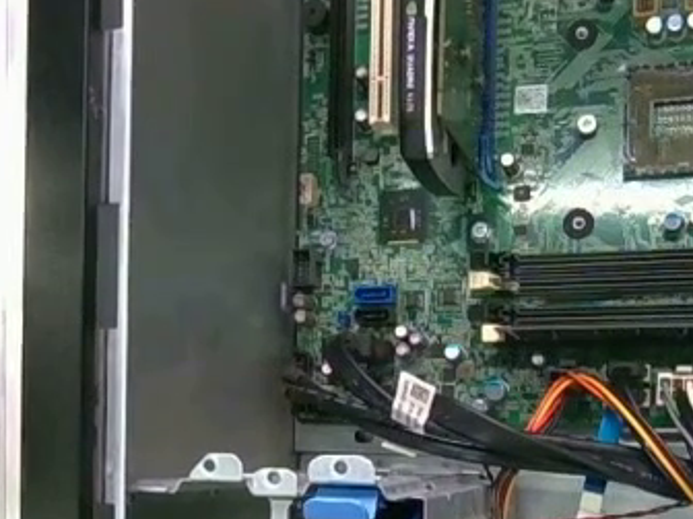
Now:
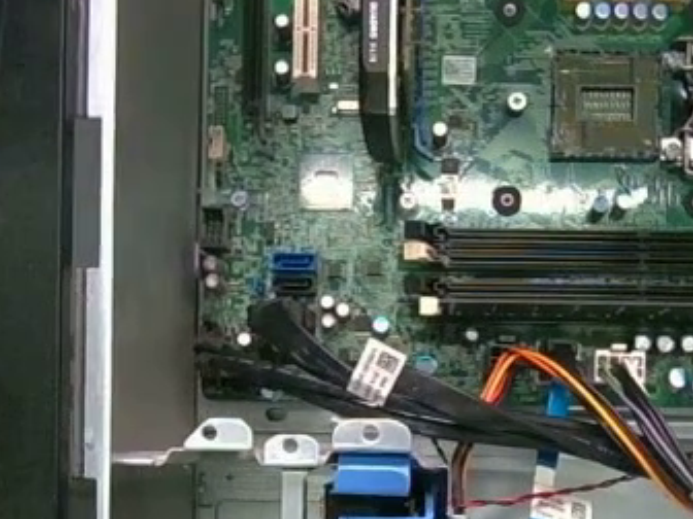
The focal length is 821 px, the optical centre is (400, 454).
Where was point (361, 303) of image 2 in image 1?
[437, 331]
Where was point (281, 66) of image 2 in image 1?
[360, 114]
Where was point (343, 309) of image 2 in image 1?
[415, 338]
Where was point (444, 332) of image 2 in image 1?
[517, 356]
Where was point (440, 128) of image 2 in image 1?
[507, 159]
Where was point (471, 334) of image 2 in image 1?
[537, 359]
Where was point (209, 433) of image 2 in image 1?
[209, 466]
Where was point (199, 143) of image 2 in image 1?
[295, 189]
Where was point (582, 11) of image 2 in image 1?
[653, 26]
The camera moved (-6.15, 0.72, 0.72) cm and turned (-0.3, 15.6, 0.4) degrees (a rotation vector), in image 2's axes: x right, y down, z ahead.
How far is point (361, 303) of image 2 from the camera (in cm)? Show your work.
Same point in image 1: (437, 331)
Lens distortion: small
Corrected for the turn = (437, 331) rotated by (0.3, -15.6, -0.4) degrees = (209, 324)
Disparity in x = 209 - 361 = -152 px
Pixels from centre = 209 - 400 = -191 px
Depth = (focal length * move right - pixels from centre * move ahead) / disparity = (821 * (-6.15) - (-191) * 0.72) / (-152) = (-5049.15 - (-137.52)) / (-152) = -4911.63 / (-152) = 32.3 cm
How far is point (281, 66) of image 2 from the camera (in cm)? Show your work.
Same point in image 1: (360, 114)
Lens distortion: small
Corrected for the turn = (360, 114) rotated by (0.3, -15.6, -0.4) degrees = (124, 92)
Disparity in x = 124 - 281 = -157 px
Pixels from centre = 124 - 400 = -276 px
Depth = (focal length * move right - pixels from centre * move ahead) / disparity = (821 * (-6.15) - (-276) * 0.72) / (-157) = (-5049.15 - (-198.72)) / (-157) = -4850.43 / (-157) = 30.9 cm
